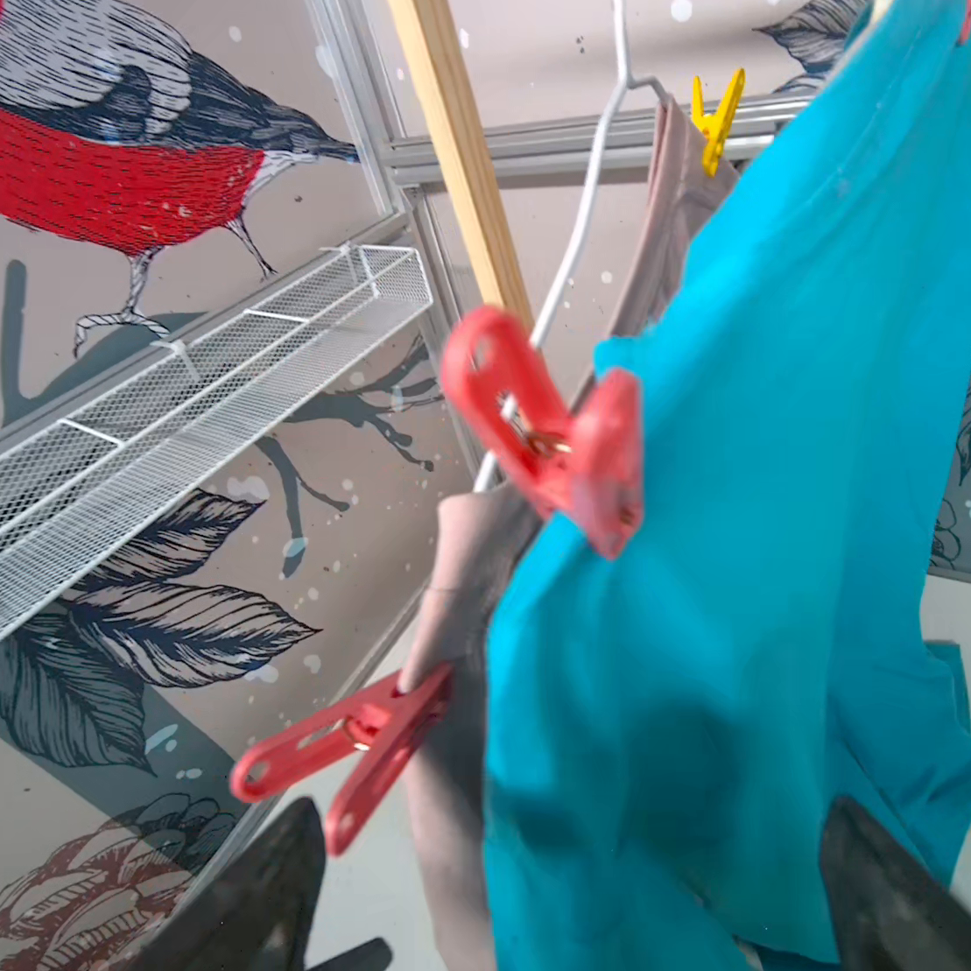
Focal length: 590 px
Seen from the gripper's frame, the fingertips reach the yellow clothespin by moving 7 cm to the right, 11 cm up and 29 cm forward.
